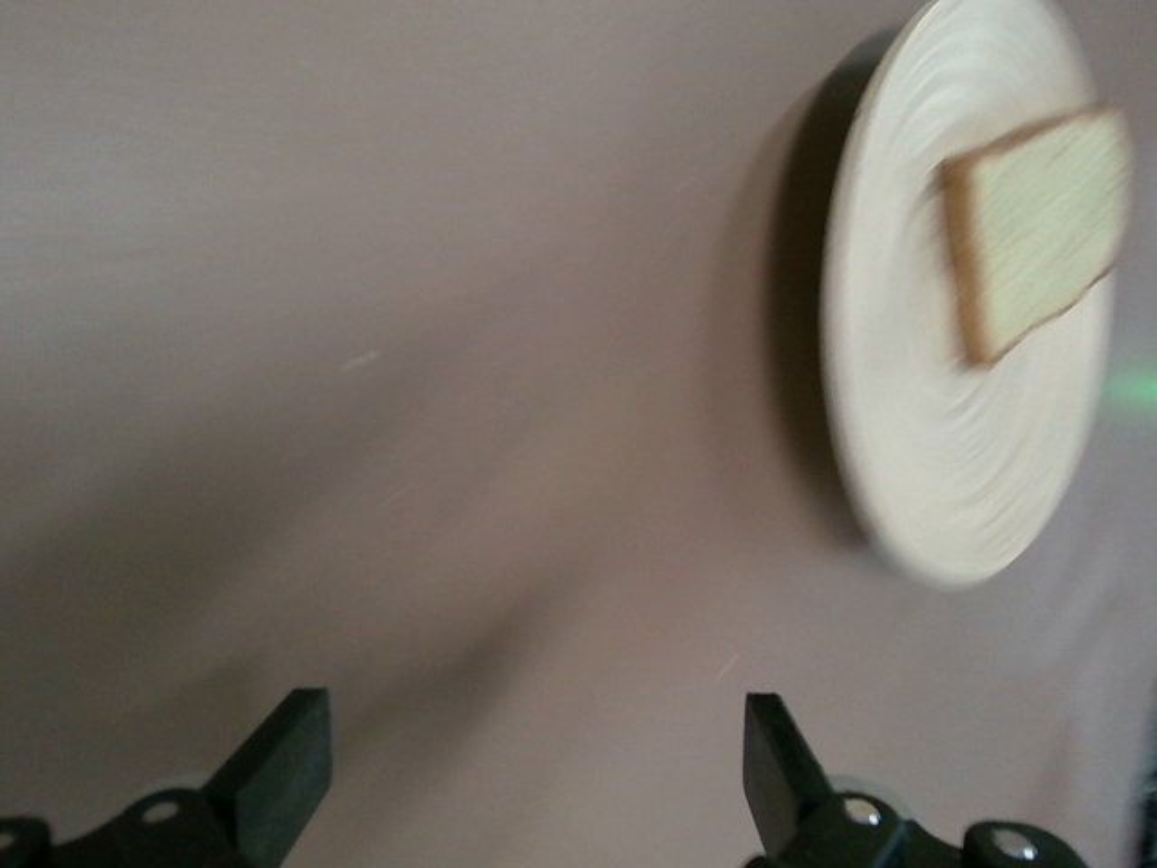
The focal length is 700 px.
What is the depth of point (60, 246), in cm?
16.3
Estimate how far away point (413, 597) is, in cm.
22.1
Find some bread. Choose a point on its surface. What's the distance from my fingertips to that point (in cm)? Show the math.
Where the fingertips would meet: at (540, 706), depth ≈ 16.4 cm
Bread: at (1033, 237), depth ≈ 37.1 cm
Ahead = object depth − fingertip depth = 37.1 − 16.4 = 20.7 cm
Right of the fingertips ≈ 25.0 cm
Down from the fingertips ≈ -17.1 cm
Total distance = √(ahead² + right² + down²) = √(20.7² + 25.0² + (-17.1)²) = 36.7 cm
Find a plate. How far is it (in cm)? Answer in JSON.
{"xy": [942, 416], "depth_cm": 36.1}
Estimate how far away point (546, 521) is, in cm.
24.9
